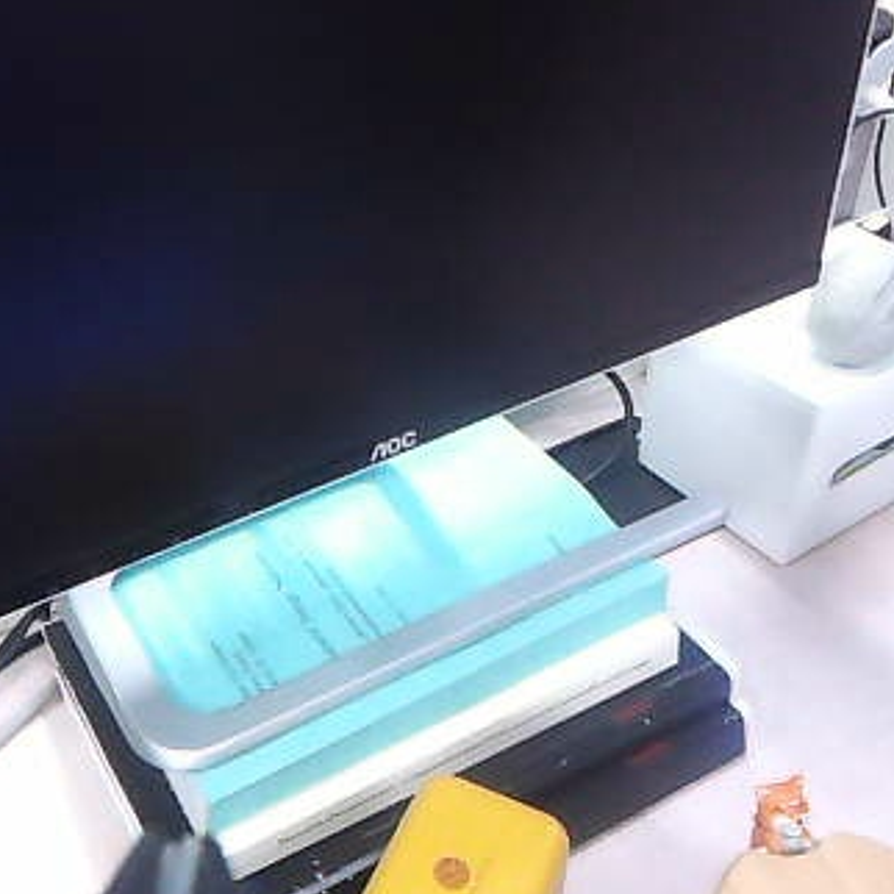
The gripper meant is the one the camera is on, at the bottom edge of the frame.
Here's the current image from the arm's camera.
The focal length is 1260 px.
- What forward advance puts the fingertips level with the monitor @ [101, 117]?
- About 13.2 in
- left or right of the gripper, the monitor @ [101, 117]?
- Left
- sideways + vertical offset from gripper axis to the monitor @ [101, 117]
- Left: 2.4 in, down: 2.2 in
